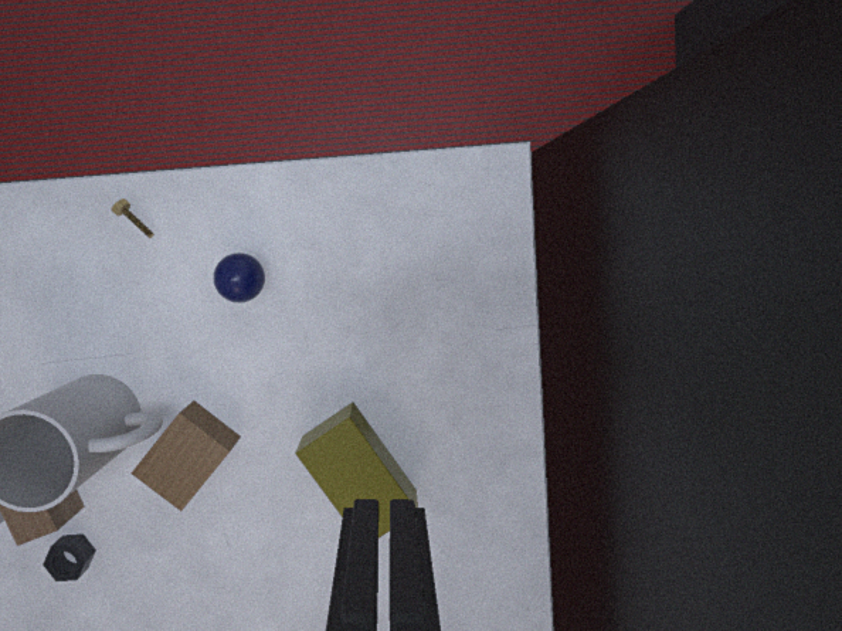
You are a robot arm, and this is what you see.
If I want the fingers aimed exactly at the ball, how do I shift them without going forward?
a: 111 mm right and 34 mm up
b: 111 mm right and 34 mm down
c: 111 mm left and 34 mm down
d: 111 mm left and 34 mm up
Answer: d: 111 mm left and 34 mm up
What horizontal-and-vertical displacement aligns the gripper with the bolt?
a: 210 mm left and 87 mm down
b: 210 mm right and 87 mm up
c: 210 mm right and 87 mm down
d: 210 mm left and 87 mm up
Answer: d: 210 mm left and 87 mm up
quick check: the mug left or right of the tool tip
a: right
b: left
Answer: b: left
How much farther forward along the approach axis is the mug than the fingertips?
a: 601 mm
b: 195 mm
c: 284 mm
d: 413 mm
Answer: c: 284 mm
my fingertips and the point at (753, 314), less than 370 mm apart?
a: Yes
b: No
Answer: a: Yes
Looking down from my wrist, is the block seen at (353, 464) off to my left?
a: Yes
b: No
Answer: a: Yes
